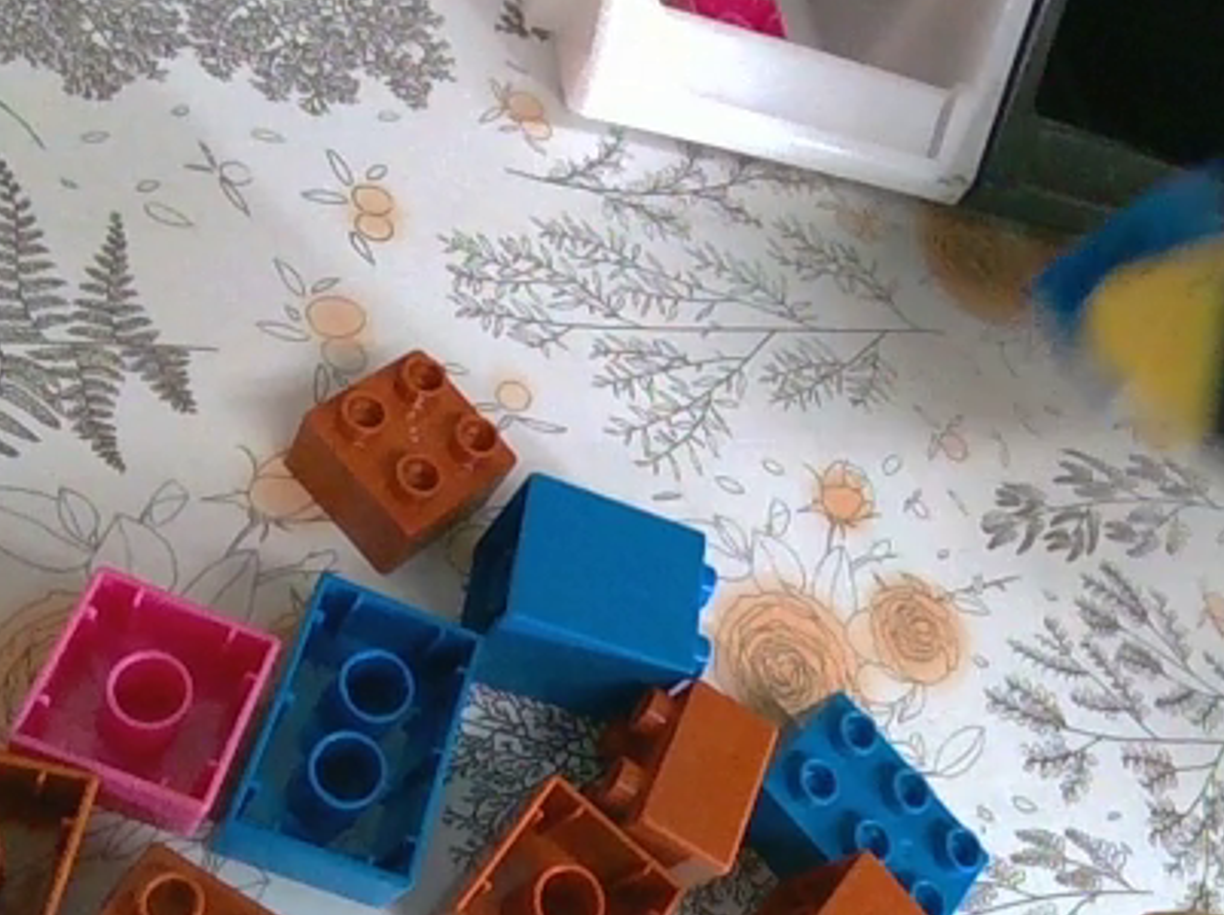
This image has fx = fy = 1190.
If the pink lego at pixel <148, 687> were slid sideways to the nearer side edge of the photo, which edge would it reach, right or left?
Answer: left
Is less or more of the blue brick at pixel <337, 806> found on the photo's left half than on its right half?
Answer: more
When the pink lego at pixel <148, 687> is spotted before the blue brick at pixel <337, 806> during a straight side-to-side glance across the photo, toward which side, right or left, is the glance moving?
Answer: right
